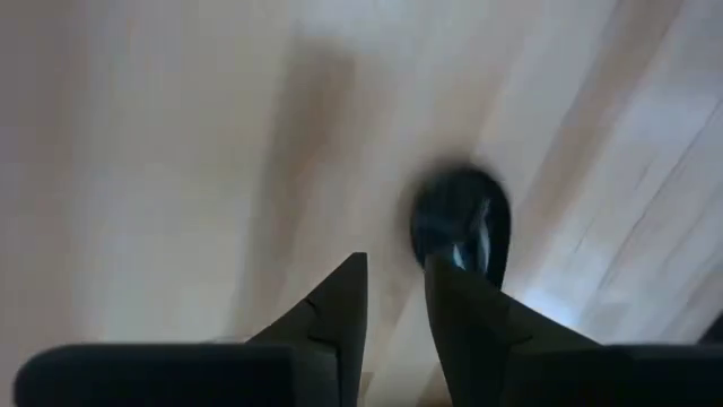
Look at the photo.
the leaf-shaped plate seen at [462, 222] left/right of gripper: Right.
